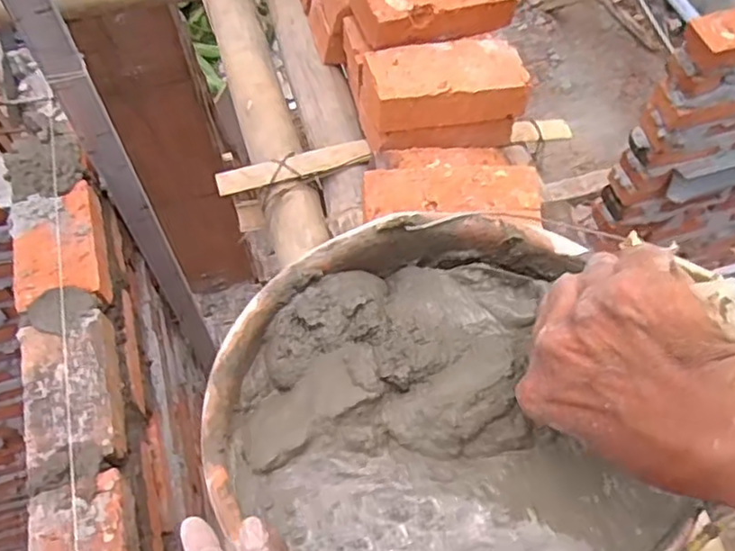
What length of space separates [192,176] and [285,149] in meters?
1.706

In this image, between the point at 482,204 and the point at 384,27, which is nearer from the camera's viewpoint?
the point at 482,204

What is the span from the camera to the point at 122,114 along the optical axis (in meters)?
2.163

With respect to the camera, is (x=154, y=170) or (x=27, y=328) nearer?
(x=27, y=328)

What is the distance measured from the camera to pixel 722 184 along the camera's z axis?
1522 mm

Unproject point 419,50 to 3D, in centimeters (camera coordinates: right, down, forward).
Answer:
(5.3, -23.1, 69.4)

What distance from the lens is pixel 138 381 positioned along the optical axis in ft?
2.394

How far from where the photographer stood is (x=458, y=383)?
0.381 m

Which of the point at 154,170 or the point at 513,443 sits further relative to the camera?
the point at 154,170

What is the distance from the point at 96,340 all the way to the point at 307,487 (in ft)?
1.174

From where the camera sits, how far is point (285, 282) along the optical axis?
1.443 feet

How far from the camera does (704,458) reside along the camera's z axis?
0.875ft

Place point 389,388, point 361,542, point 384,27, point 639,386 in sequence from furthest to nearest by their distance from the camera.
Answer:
point 384,27 > point 389,388 > point 361,542 > point 639,386

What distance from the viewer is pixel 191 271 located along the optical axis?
2500mm

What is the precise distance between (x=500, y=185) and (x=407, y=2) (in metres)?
0.221

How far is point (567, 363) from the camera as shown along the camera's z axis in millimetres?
306

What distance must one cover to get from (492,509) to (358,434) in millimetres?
82

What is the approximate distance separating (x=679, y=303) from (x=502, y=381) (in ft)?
0.384

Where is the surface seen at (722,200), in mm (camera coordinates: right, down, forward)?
(849, -180, 1610)

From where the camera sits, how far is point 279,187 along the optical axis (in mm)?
719

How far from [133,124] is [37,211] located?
1.570 metres

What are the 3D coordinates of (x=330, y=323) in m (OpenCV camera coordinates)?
(-0.024, 0.031, 0.428)

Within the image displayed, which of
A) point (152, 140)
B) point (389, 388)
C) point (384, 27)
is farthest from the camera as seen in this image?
point (152, 140)
